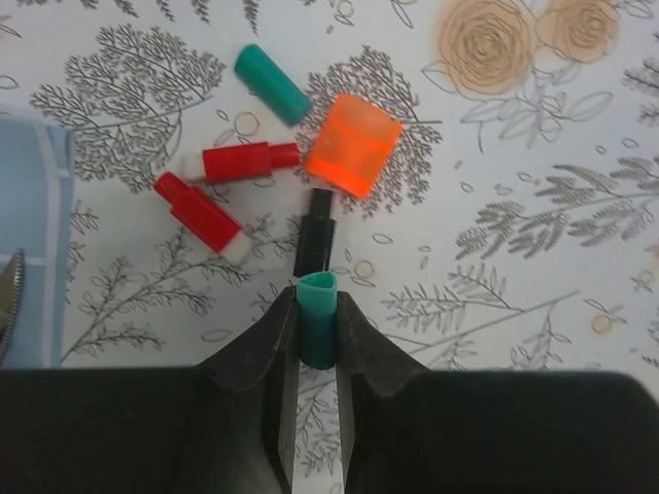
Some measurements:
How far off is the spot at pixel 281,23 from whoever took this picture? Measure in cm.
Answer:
15.0 centimetres
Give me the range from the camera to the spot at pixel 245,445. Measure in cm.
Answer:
5.5 centimetres
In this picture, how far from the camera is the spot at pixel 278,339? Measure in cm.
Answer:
9.5 centimetres
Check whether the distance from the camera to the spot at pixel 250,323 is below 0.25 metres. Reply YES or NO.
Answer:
YES
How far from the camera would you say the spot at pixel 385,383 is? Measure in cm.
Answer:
6.9 centimetres
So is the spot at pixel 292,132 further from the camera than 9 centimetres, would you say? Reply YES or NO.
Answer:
YES
